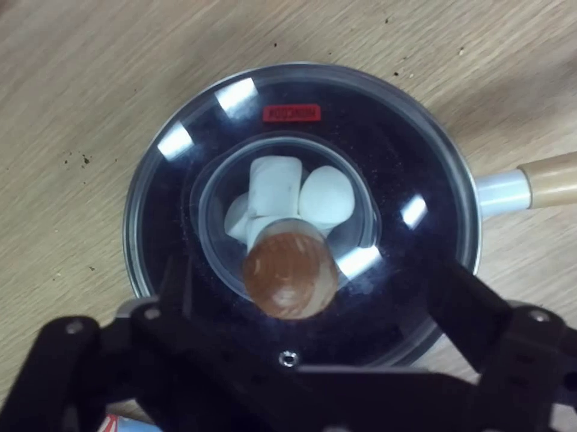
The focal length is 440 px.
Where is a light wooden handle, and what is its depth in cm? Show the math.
Position in the image: (573, 179)
Endpoints: (566, 154), (576, 202)
Size in the image = √((576 − 566)² + (202 − 154)²) = 49 px
Physical size ≈ 2.2 cm
Depth = focal length × physical size / size in the image = 440 × 2.2 / 49 = 19.8 cm
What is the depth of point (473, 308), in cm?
13.1
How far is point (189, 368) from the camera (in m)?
0.091
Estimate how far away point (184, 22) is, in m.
0.281
